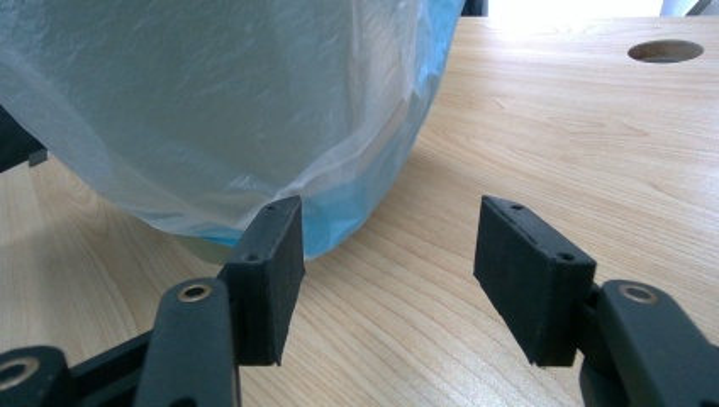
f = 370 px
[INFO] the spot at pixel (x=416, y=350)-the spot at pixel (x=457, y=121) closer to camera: The spot at pixel (x=416, y=350).
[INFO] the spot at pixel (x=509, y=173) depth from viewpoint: 23.6 centimetres.
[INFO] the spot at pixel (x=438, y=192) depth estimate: 23.9 centimetres.
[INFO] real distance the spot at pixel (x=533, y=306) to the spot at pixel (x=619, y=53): 35.1 centimetres.
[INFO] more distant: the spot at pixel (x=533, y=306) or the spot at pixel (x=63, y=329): The spot at pixel (x=63, y=329).
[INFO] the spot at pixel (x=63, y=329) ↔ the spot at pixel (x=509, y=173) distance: 29.3 centimetres.
